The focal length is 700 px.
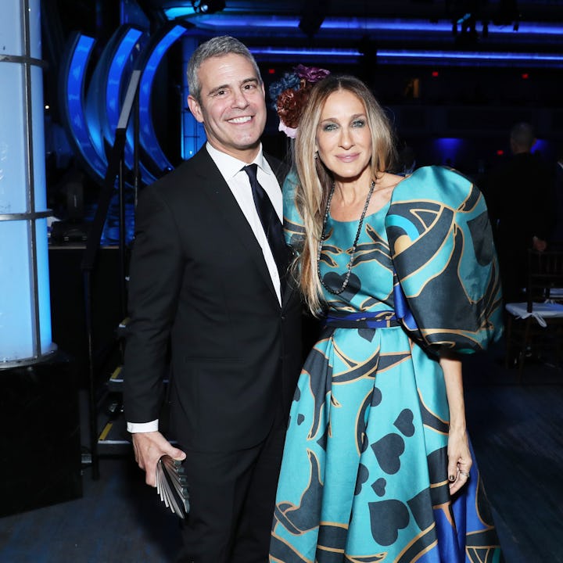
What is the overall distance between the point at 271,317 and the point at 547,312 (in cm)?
350

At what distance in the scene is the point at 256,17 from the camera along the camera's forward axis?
429 inches

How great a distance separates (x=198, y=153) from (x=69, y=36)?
599 centimetres

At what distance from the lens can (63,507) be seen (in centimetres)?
296

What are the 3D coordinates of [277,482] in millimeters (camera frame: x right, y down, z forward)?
(-12, 552, 1921)

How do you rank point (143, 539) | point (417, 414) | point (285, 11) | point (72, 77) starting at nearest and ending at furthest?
point (417, 414) < point (143, 539) < point (72, 77) < point (285, 11)

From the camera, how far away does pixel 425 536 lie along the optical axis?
1635mm

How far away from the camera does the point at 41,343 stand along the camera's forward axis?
2.94m

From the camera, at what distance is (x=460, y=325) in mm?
1620

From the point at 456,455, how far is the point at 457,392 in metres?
0.15

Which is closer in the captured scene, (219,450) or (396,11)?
(219,450)

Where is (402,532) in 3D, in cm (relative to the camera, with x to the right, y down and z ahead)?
(28, 59, 165)

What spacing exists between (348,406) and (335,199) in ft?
1.78

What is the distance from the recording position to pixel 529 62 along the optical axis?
1231 centimetres

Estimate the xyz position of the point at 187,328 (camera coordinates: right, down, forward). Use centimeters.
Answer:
(-24, 12, 178)

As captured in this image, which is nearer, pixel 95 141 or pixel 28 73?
pixel 28 73

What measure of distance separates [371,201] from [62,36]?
253 inches

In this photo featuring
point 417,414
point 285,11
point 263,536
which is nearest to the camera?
point 417,414

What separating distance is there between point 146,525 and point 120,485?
1.37 feet

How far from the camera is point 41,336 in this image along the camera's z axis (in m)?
2.92

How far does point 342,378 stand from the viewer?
171 centimetres

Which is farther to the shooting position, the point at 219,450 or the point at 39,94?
the point at 39,94

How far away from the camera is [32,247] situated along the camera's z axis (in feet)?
9.25
